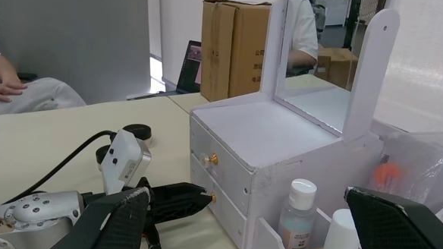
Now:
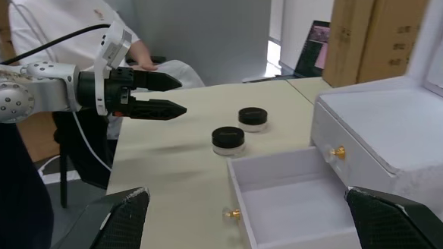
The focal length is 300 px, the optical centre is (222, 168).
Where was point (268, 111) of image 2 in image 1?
[152, 127]
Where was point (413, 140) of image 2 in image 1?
[266, 143]
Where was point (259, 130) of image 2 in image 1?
[144, 145]
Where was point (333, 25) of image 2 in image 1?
[204, 47]
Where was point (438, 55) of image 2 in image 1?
[280, 75]
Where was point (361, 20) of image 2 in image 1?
[225, 44]
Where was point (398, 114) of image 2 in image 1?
[255, 123]
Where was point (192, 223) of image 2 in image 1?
hidden
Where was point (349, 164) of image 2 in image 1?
[221, 168]
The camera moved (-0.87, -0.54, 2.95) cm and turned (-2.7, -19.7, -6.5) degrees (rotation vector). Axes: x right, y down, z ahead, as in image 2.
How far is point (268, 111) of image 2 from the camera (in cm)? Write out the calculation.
Same point in image 1: (152, 127)
Lens distortion: small
With the camera's turn undone = (152, 127) rotated by (2.7, 19.7, 6.5) degrees = (262, 111)
Parallax in x = 262 - 268 = -6 px, too small to triangulate
Depth by eye ≈ 60.2 cm
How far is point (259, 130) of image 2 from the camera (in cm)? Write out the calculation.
Same point in image 1: (144, 145)
Lens distortion: small
With the camera's turn undone = (144, 145) rotated by (2.7, 19.7, 6.5) degrees = (252, 129)
Parallax in x = 252 - 259 = -7 px, too small to triangulate
Depth by eye ≈ 53.0 cm
